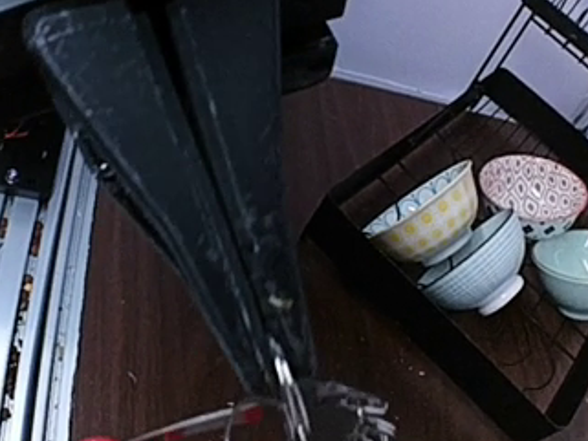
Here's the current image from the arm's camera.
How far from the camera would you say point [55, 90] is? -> The camera is 10.0 cm from point [55, 90].
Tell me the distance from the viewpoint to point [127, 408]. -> Roughly 42.1 cm from the viewpoint.
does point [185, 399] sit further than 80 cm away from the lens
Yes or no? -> no
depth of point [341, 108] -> 70.1 cm from the camera.
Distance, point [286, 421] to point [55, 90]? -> Somewhere around 7.0 cm.
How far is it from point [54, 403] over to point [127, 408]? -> Best guess: 5.2 cm.
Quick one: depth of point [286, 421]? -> Maybe 10.5 cm.
